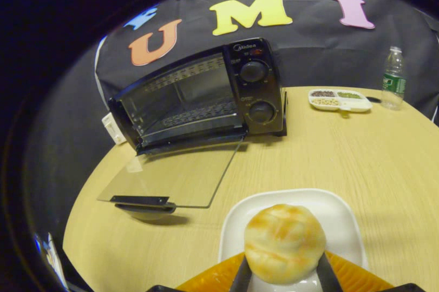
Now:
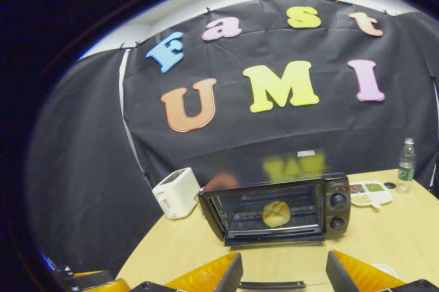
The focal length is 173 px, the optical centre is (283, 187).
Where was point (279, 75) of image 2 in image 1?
[248, 4]
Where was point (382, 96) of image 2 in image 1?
[371, 25]
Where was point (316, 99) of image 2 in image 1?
[289, 20]
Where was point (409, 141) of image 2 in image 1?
[396, 49]
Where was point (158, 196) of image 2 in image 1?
[110, 126]
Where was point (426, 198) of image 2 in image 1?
[422, 121]
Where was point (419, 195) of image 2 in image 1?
[413, 116]
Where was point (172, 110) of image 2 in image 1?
[137, 51]
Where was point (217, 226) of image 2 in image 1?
[129, 132]
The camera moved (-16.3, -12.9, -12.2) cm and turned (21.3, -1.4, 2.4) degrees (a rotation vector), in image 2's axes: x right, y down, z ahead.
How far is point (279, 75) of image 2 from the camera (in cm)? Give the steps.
Match in image 1: (248, 4)
Lens distortion: too large to triangulate
Depth ≈ 70.6 cm
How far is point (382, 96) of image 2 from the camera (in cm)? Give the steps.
Match in image 1: (371, 25)
Lens distortion: too large to triangulate
Depth ≈ 68.8 cm
